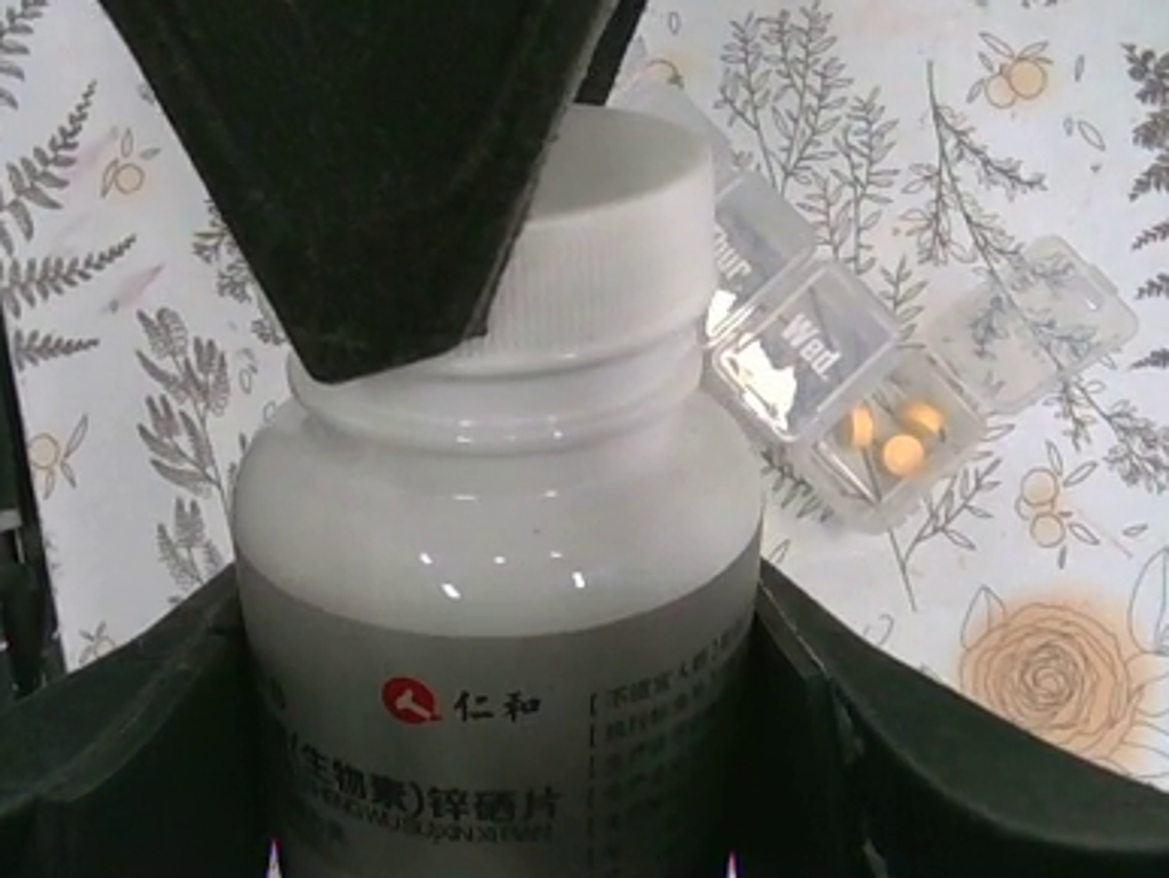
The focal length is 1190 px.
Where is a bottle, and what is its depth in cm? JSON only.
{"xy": [501, 534], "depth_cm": 9.5}
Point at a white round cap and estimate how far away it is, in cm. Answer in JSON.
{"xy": [610, 270], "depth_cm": 9.2}
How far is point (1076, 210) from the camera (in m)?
0.299
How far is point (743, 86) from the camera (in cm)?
30.4
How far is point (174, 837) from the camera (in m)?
0.093
